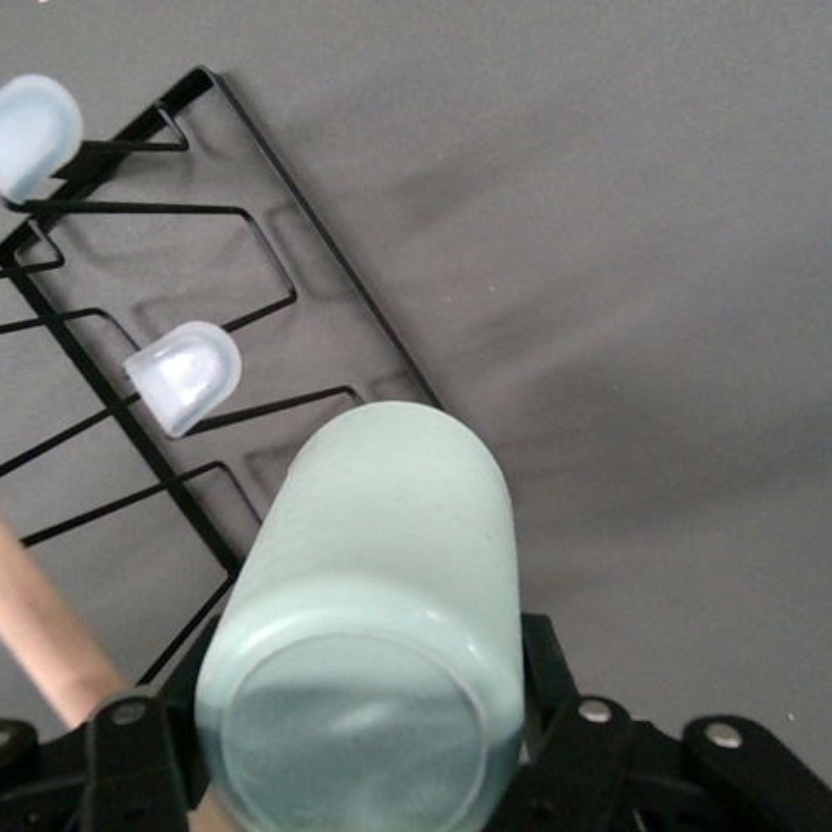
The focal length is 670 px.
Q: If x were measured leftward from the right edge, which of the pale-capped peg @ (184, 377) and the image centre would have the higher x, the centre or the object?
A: the object
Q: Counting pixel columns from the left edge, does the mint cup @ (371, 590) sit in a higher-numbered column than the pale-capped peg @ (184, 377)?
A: yes
